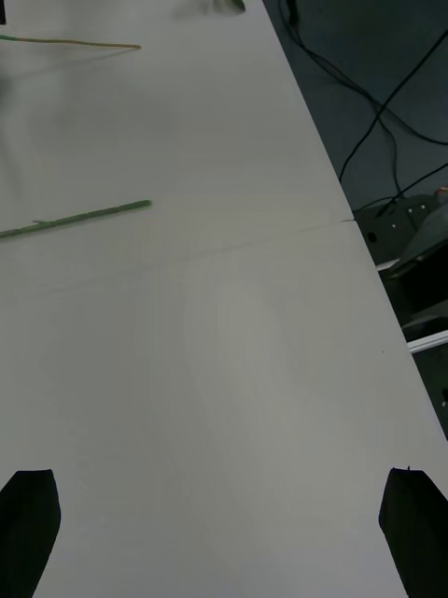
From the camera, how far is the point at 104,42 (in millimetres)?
440

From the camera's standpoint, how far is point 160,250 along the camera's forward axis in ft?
1.168

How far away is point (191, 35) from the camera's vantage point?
0.443 m

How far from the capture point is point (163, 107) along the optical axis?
40.9 cm

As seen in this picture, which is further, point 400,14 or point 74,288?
point 400,14

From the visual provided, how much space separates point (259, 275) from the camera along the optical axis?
0.348 meters

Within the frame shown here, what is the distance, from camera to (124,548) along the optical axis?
28.1 centimetres

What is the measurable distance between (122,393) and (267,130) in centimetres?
31.1

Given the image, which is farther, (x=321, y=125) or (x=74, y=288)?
(x=321, y=125)

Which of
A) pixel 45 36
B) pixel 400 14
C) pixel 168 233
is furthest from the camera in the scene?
pixel 400 14

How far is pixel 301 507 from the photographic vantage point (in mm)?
289

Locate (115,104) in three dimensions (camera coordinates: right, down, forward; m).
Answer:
(-0.121, -0.221, 0.411)

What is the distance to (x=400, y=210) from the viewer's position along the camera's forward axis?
1.011m

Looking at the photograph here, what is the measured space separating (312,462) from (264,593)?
0.329 ft

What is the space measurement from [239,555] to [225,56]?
511 mm

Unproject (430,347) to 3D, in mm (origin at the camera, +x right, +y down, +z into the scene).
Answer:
(473, 109, 824)

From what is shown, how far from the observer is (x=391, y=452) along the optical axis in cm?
30.0

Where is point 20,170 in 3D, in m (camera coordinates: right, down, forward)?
(-0.214, -0.137, 0.385)

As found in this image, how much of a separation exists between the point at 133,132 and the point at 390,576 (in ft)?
1.542

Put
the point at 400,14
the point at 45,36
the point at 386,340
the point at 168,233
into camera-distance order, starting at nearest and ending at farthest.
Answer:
the point at 386,340
the point at 168,233
the point at 45,36
the point at 400,14

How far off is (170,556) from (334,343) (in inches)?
8.57

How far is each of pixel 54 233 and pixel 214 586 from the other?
337 mm
